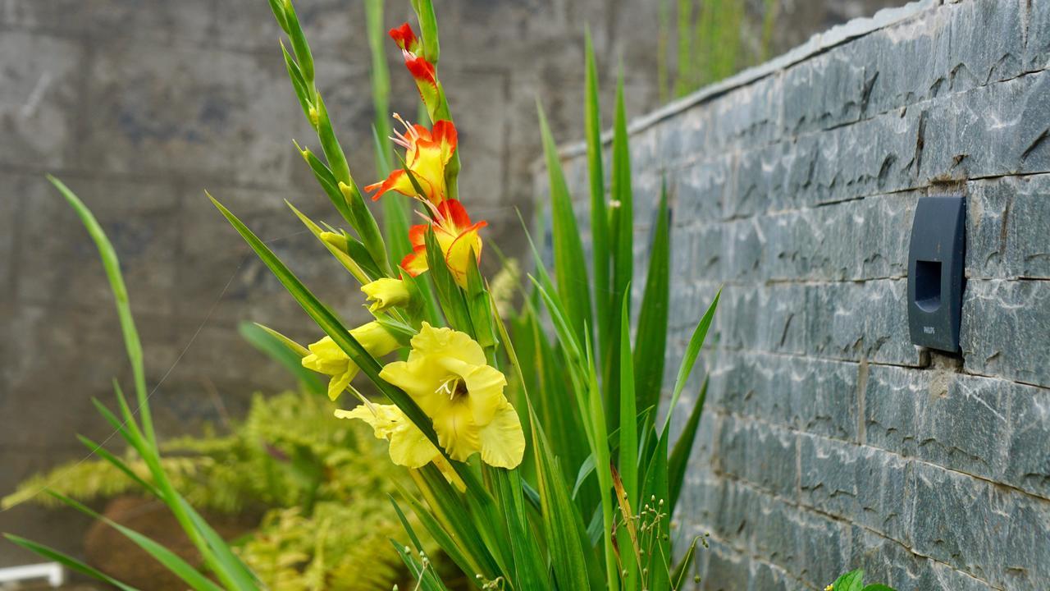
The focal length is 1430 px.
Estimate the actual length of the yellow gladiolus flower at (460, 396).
0.12 metres
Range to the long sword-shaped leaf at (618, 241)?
1.42 metres
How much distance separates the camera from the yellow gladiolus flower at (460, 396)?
1.04 metres
